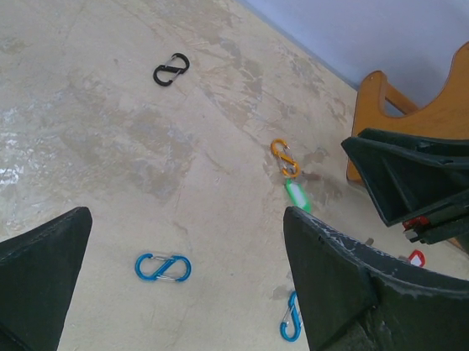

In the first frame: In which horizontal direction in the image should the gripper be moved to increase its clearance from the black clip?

Right

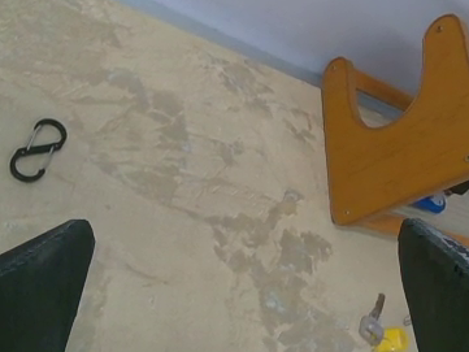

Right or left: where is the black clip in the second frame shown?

Left

